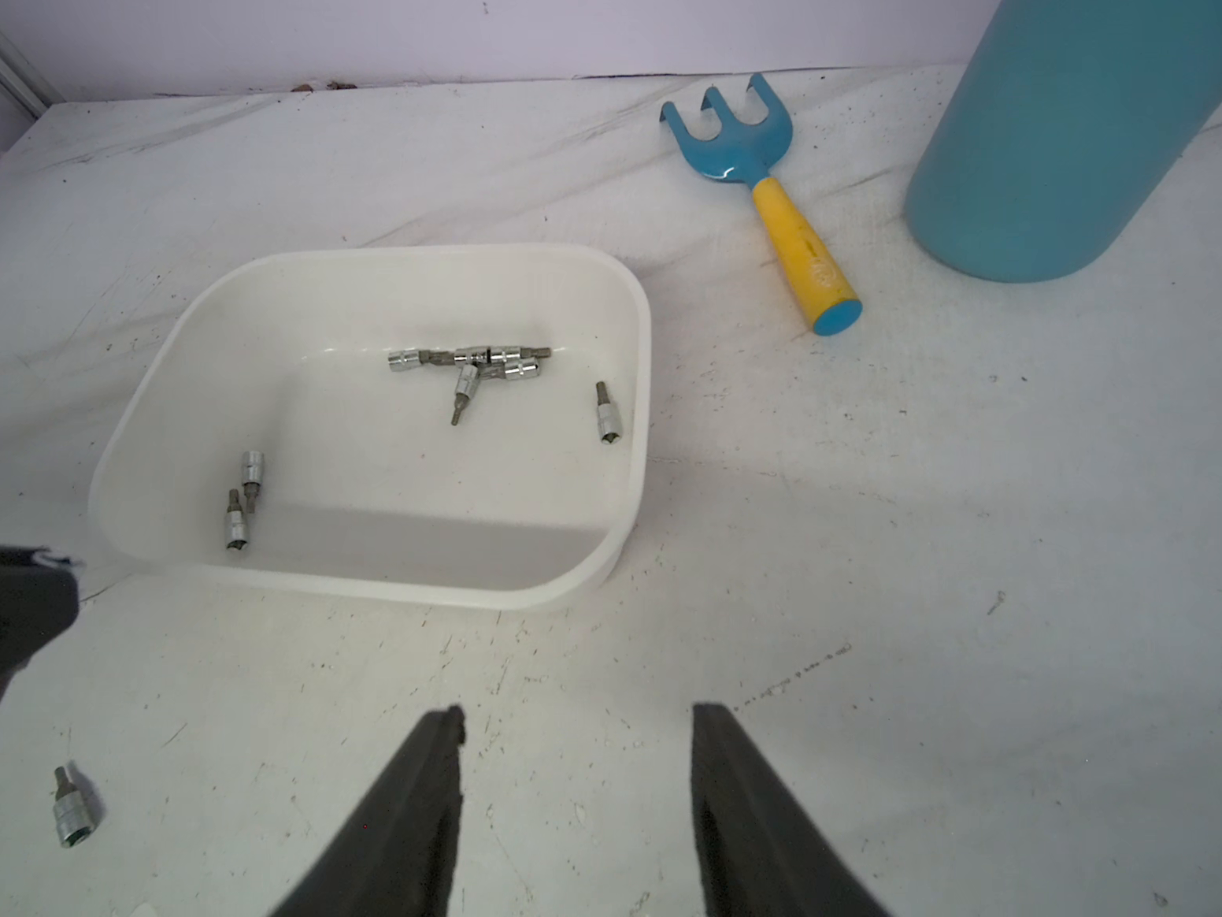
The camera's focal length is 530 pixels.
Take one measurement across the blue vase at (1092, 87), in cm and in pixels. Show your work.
Physical size ≈ 9.6 cm
Edge pixels: (996, 12), (1179, 154)
Size in the image = sqrt((1179 - 996)^2 + (154 - 12)^2) = 232 px
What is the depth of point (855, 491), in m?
0.248
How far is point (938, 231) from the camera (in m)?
0.286
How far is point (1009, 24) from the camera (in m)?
0.222
